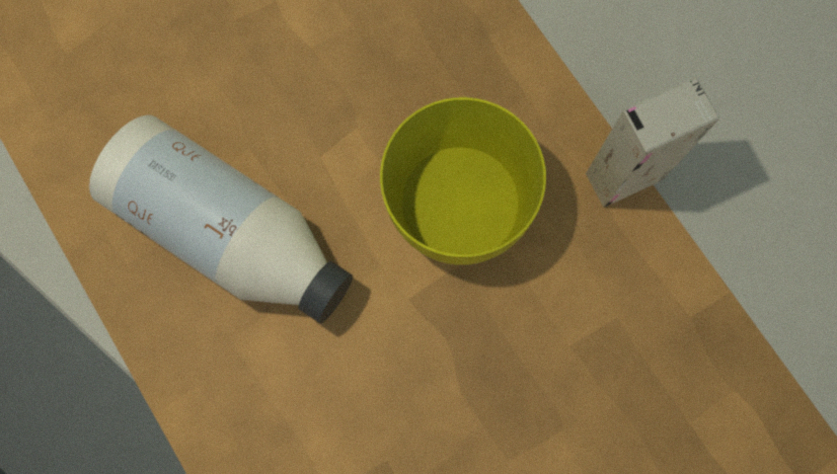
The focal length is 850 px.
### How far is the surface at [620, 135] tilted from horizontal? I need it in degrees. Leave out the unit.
90

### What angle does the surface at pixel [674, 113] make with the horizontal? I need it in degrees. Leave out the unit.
0

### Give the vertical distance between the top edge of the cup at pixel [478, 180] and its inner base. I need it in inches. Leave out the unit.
2

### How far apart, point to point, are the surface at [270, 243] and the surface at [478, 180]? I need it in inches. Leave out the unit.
5

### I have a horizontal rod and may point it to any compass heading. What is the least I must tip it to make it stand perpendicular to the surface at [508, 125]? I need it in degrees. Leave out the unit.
3

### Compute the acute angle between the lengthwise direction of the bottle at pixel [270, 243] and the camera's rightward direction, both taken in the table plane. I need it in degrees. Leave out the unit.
34

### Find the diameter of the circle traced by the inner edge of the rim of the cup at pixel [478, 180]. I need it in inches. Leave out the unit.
3

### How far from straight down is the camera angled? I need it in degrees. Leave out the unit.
12

